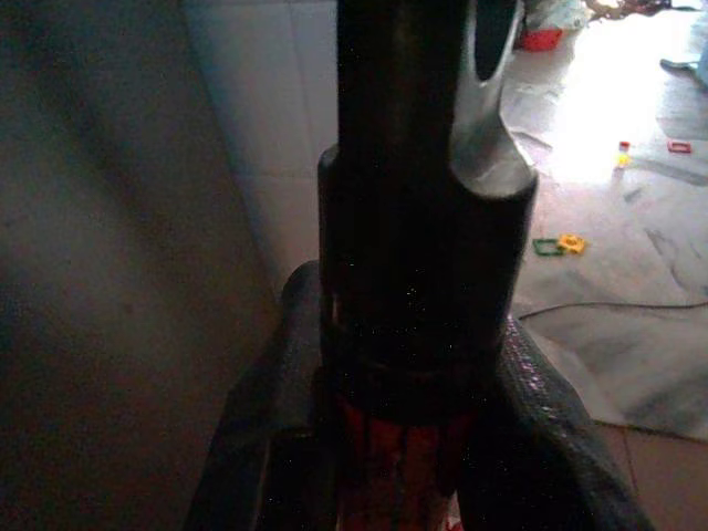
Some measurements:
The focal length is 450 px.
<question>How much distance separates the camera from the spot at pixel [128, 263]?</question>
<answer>17.9 in.</answer>
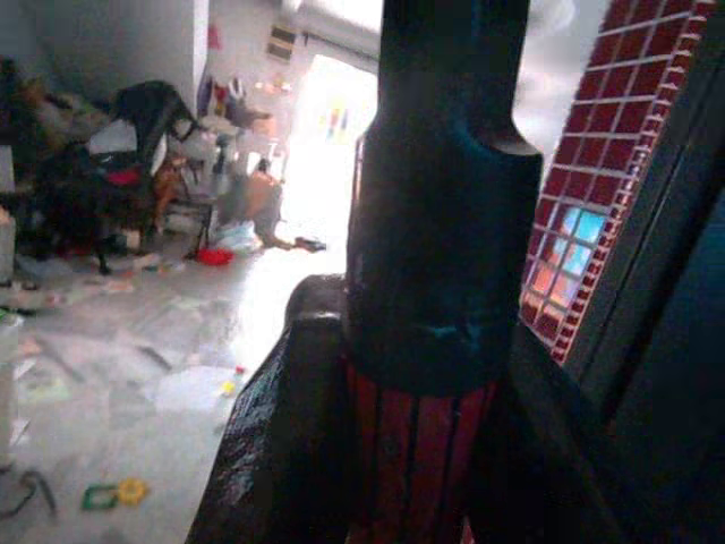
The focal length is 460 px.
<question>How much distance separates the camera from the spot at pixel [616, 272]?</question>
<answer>25.0 in.</answer>
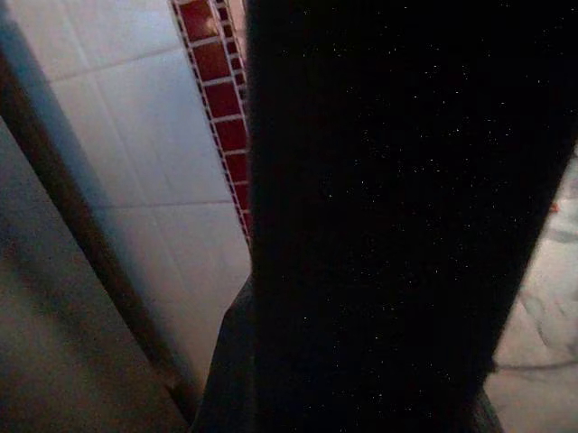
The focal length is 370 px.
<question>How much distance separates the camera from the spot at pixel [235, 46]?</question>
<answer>17.1 in.</answer>
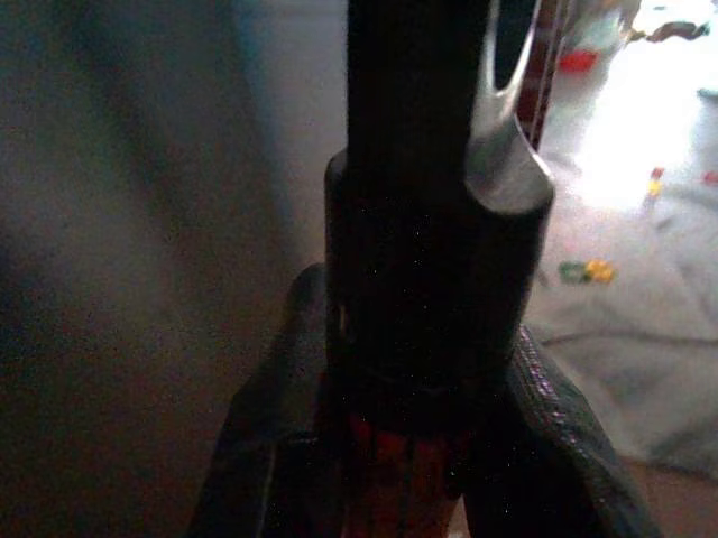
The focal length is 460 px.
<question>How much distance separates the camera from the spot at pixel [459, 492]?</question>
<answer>2.9 in.</answer>
